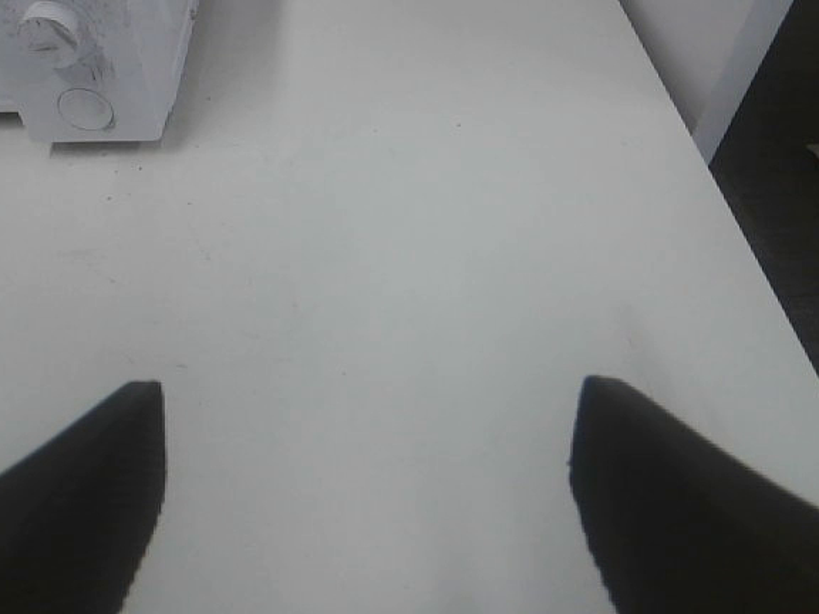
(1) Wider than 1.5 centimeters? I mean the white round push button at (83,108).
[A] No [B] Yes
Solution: [B] Yes
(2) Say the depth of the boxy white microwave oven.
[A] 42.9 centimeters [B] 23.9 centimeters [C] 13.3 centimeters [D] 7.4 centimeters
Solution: [A] 42.9 centimeters
